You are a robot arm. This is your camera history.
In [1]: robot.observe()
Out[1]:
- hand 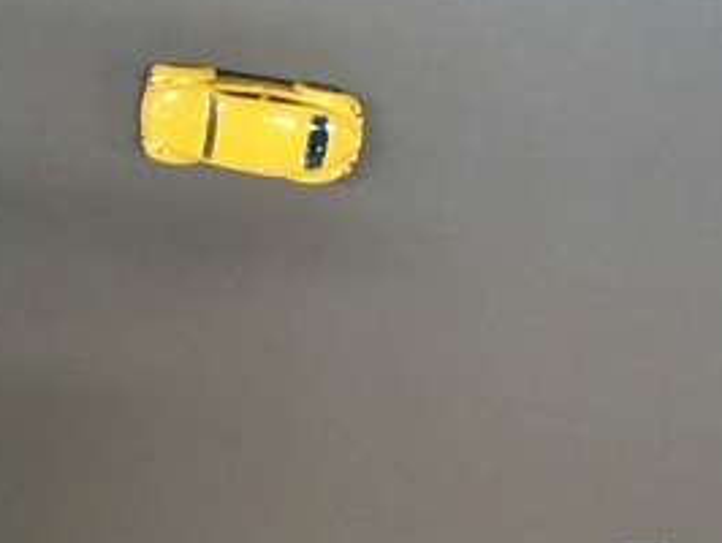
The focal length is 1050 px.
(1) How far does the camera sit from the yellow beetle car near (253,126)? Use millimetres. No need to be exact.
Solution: Approximately 475 mm
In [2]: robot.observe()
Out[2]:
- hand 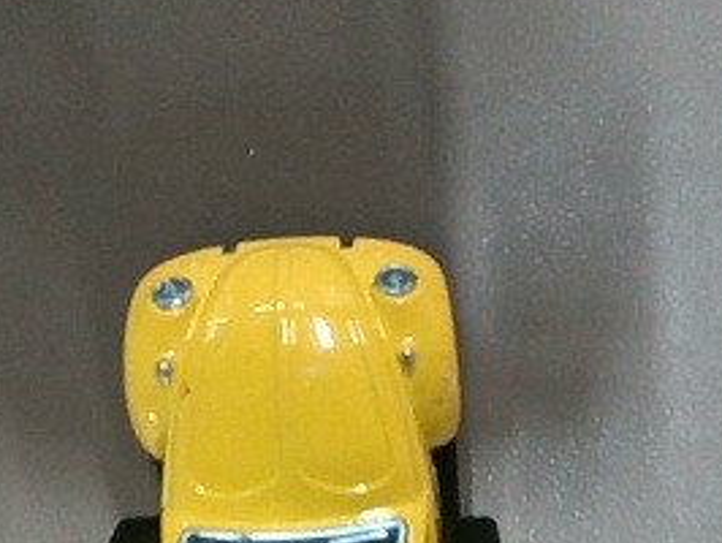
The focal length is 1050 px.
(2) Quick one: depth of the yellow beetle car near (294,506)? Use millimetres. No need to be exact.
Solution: Approximately 132 mm
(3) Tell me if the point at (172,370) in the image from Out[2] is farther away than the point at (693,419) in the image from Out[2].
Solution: No
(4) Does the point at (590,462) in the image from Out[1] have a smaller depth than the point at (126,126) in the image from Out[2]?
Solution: No
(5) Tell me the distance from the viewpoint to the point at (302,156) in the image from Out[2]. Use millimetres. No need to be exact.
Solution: Approximately 158 mm
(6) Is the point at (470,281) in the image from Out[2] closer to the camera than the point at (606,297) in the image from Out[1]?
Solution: Yes
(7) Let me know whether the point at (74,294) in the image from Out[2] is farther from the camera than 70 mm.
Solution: Yes
